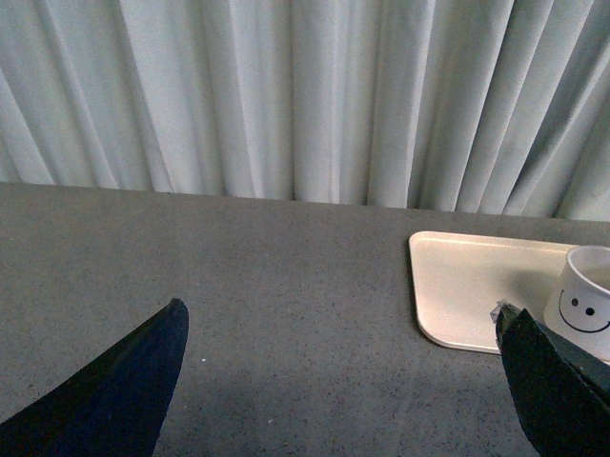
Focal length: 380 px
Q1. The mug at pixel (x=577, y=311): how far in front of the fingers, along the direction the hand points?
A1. 8.0 in

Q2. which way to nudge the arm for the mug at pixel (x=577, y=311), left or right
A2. right

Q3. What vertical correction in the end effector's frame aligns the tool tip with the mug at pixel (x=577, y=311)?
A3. 7.2 in down

